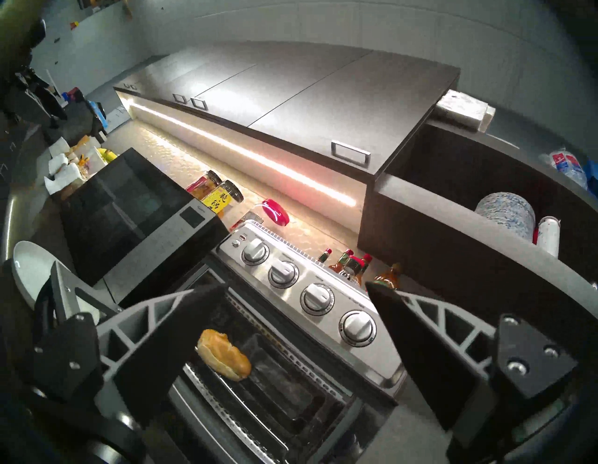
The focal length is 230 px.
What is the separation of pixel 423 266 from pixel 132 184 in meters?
0.830

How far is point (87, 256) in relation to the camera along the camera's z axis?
0.433m

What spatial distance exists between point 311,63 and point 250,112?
50.4 centimetres

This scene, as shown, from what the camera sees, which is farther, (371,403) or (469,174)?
(469,174)

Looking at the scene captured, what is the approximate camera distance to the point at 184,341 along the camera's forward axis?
0.077 m

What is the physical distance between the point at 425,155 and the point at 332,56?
0.711m

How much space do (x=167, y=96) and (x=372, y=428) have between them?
1.452 metres

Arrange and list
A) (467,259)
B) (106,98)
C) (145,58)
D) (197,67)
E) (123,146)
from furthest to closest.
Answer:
1. (145,58)
2. (106,98)
3. (123,146)
4. (197,67)
5. (467,259)

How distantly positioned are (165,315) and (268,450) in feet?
1.090

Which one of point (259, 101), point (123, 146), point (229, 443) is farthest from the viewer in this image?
point (123, 146)

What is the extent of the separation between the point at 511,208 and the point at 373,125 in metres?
0.445

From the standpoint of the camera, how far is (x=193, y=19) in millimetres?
2525

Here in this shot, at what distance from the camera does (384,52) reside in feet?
3.415

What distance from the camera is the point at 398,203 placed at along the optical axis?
1.746 ft

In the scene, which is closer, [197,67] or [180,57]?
[197,67]

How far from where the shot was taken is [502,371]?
41 millimetres

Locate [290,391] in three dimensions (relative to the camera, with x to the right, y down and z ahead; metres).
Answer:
(-0.007, 0.227, 0.291)

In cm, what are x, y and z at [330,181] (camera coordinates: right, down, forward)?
(10.5, -14.0, 68.2)

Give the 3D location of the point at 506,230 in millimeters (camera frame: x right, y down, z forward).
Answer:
(471, 8, 438)

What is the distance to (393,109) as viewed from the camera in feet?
2.235

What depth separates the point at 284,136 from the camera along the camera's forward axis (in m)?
0.669

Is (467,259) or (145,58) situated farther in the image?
(145,58)

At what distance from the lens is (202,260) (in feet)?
1.439
